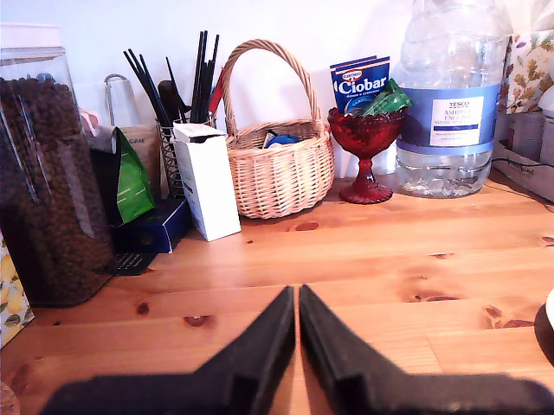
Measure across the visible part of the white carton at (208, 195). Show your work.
True span ≈ 16.3 cm
Edges: (196, 124), (216, 239)
Span in pixels = √((216 - 196)² + (239 - 124)²) = 117 px
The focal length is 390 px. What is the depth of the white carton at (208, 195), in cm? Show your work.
Depth = focal length × true span / span in pixels = 390 × 16.3 / 117 = 54.3 cm
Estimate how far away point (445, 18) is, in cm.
56.2
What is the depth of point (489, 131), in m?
0.601
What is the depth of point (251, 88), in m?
0.702
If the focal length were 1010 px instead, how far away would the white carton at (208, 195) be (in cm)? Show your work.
Depth = focal length × true span / span in pixels = 1010 × 16.3 / 117 = 140.7 cm
